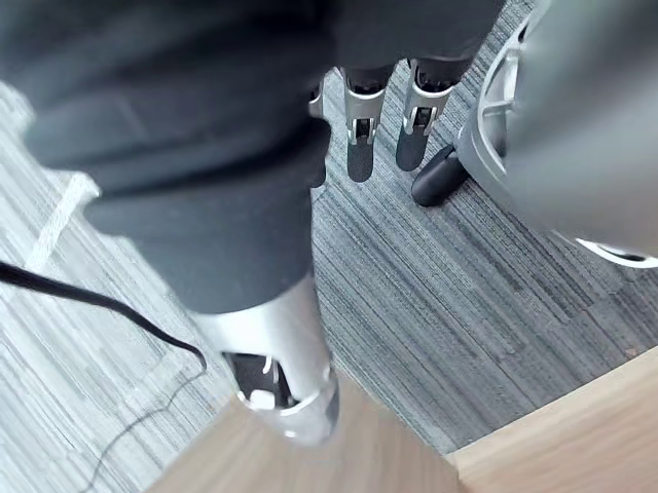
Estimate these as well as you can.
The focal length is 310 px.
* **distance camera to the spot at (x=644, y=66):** 0.13m
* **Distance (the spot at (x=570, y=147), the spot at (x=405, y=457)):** 0.57m
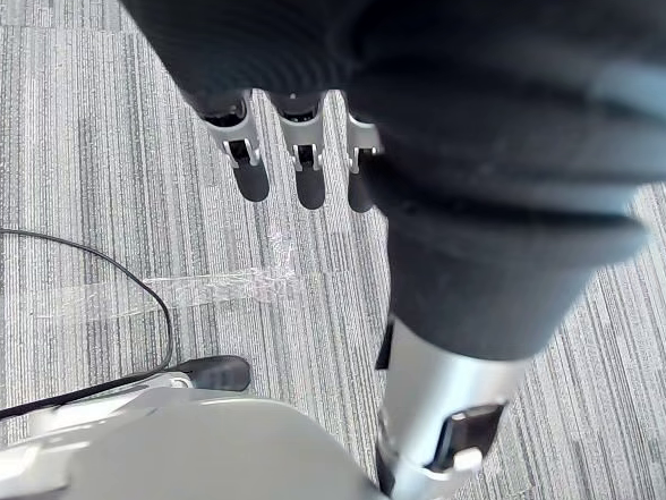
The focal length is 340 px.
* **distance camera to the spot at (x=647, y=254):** 0.92m
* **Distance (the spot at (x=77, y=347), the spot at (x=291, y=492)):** 0.56m
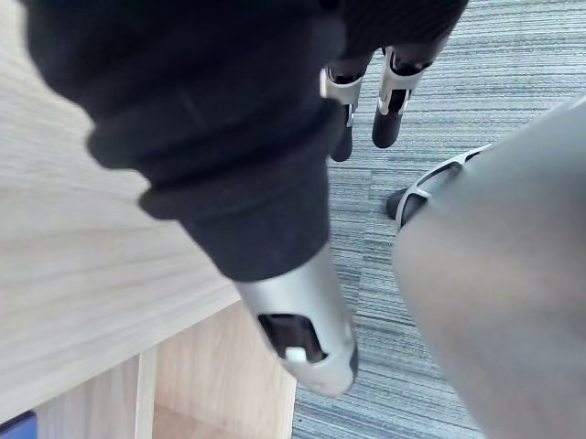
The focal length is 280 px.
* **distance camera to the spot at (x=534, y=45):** 0.48m
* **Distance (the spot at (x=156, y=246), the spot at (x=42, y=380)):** 0.08m
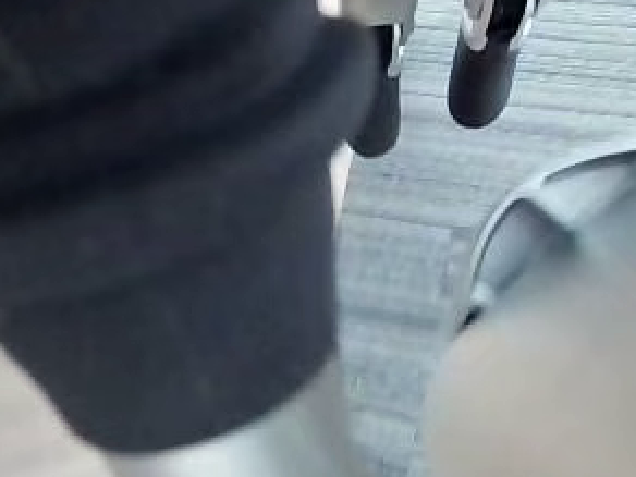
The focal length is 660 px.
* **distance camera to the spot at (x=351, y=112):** 0.06m
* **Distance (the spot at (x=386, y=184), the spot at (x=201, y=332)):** 0.56m
